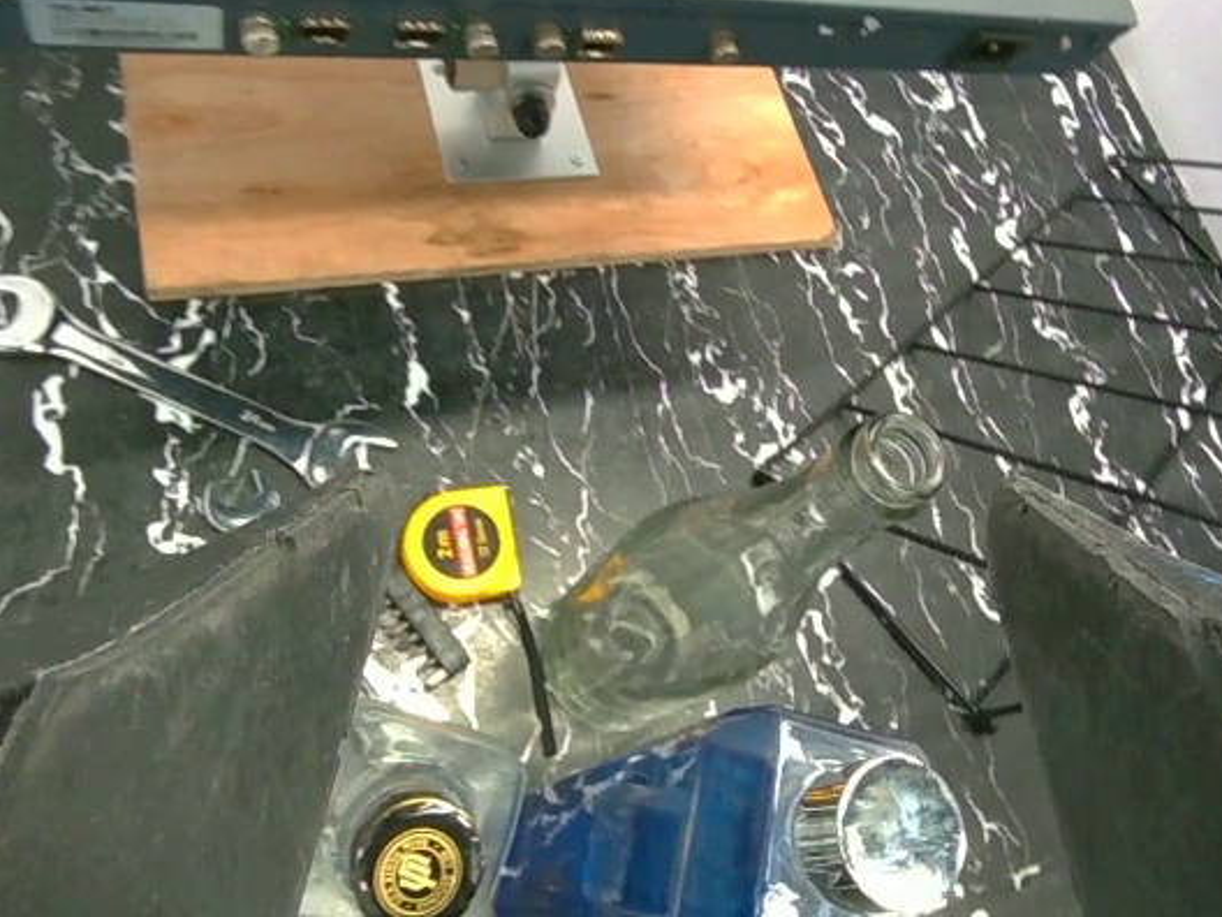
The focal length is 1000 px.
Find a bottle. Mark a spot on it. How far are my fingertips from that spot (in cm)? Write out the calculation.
Where the fingertips would meet: pixel (685, 490), depth ≈ 14.9 cm
Bottle: pixel (681, 610), depth ≈ 38.6 cm
Ahead = object depth - fingertip depth = 38.6 - 14.9 = 23.7 cm
Right of the fingertips ≈ -0.5 cm
Down from the fingertips ≈ 7.4 cm
Straight-line distance = √(ahead² + right² + down²) = √(23.7² + (-0.5)² + 7.4²) = 24.8 cm
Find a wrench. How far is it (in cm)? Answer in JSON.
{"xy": [313, 448], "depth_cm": 52.4}
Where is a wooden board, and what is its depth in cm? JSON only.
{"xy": [292, 193], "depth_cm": 57.4}
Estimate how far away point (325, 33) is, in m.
0.312
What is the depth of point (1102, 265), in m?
0.828
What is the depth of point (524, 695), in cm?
51.1
